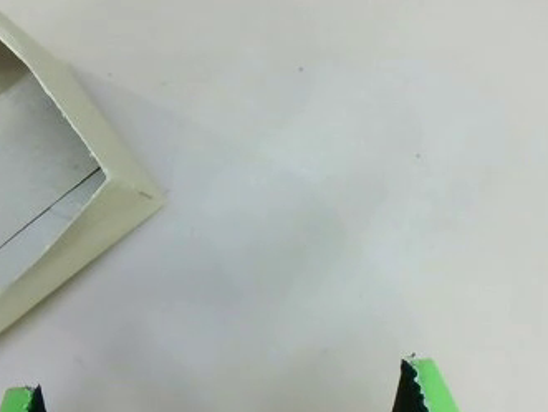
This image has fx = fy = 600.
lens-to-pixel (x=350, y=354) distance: 23.3 centimeters
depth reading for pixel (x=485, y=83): 24.6 centimeters
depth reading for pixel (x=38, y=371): 23.2 centimeters
